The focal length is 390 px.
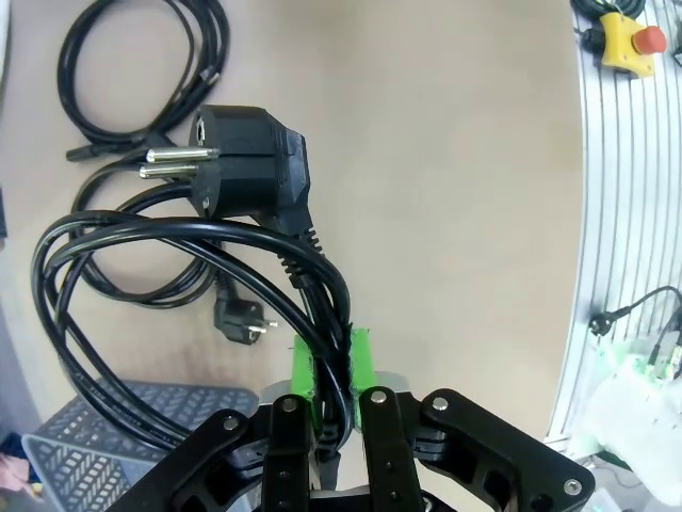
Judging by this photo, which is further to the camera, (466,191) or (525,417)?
(525,417)

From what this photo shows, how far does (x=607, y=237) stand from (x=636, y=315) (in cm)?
15.4

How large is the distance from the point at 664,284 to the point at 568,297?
35.0 cm

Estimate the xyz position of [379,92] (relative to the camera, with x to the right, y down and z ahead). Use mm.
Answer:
(29, -136, 290)

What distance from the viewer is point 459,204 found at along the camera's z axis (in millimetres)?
313

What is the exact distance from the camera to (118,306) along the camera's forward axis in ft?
1.099

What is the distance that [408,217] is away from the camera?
31.5 cm

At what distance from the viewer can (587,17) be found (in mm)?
382

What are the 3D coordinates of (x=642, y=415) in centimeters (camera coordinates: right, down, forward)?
(43.4, 22.3, 40.8)

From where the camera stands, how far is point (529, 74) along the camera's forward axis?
28.4 cm

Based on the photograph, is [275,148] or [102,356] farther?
[102,356]

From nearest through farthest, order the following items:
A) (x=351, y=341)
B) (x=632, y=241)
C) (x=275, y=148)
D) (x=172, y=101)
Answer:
(x=275, y=148), (x=351, y=341), (x=172, y=101), (x=632, y=241)

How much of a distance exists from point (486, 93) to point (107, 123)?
1.102 ft

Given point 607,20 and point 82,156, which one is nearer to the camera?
point 82,156

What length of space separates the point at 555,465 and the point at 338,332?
87 millimetres

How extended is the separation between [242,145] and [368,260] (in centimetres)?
22.3

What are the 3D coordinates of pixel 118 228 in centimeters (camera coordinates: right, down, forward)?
(-7.5, -1.1, 11.4)

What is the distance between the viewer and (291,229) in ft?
0.411

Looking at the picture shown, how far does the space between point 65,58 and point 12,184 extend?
0.492ft

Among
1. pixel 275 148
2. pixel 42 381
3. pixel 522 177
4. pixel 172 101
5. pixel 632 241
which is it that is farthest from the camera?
pixel 632 241

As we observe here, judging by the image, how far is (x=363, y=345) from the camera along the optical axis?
0.136 metres

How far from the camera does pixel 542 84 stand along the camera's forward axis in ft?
0.937

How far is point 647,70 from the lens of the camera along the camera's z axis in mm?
355
